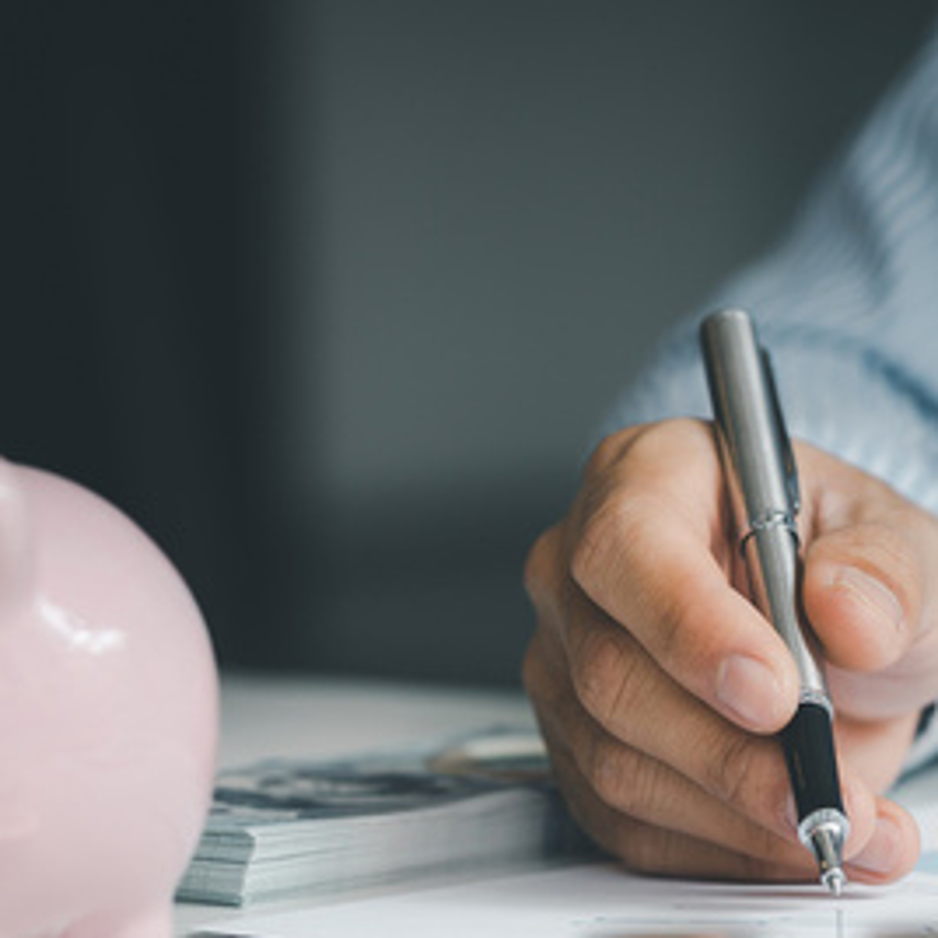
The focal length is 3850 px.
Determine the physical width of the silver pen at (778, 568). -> It measures about 11 millimetres.
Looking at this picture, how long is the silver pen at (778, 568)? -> Somewhere around 131 millimetres.
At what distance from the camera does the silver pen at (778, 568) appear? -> Somewhere near 837 millimetres.
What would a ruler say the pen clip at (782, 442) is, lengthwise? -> I'd guess 40 millimetres.
